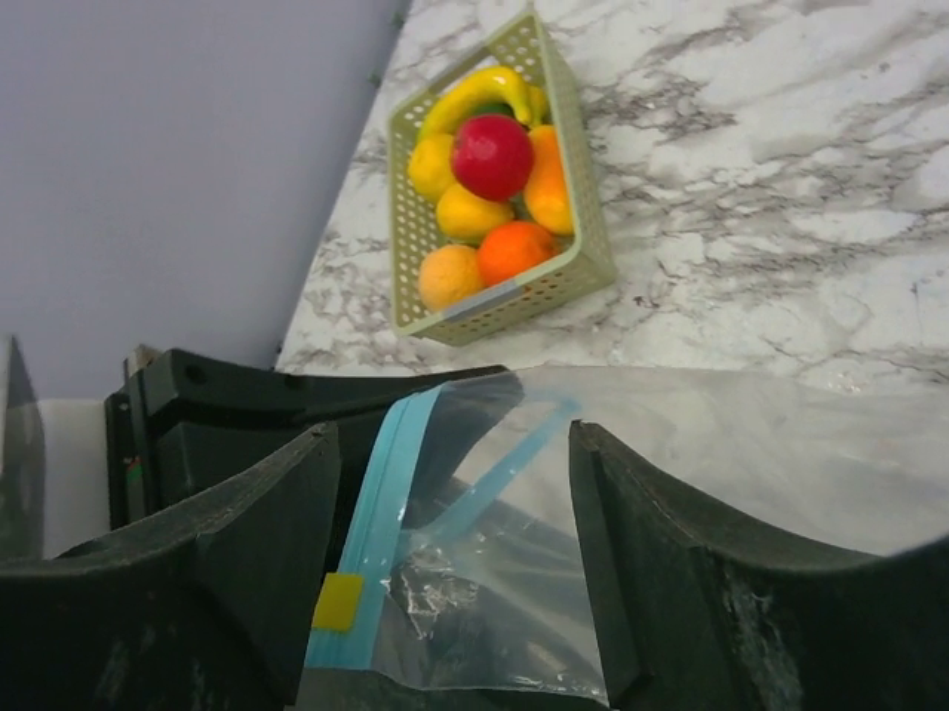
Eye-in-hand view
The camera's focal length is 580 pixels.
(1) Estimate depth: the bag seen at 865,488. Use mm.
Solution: Approximately 369 mm
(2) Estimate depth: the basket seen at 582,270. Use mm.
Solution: Approximately 490 mm
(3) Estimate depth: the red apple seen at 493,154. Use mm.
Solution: Approximately 509 mm
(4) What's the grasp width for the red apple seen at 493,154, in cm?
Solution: Approximately 7.1 cm
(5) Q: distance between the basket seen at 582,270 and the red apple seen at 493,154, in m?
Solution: Approximately 0.130 m
